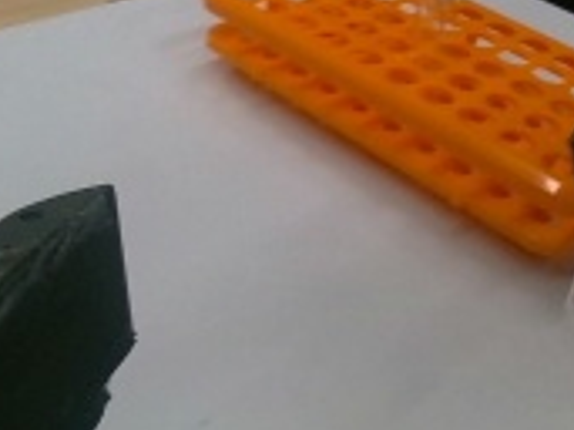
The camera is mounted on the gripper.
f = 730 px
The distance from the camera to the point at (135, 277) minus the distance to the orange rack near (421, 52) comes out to -0.060 meters.
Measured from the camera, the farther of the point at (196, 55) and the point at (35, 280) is the point at (196, 55).
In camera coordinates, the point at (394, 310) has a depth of 0.295 meters.
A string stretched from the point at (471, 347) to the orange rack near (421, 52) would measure 0.158 meters.
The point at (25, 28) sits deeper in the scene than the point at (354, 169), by 0.085 meters.
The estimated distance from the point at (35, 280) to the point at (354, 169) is 0.295 meters.
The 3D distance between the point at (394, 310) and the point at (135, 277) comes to 0.104 meters.
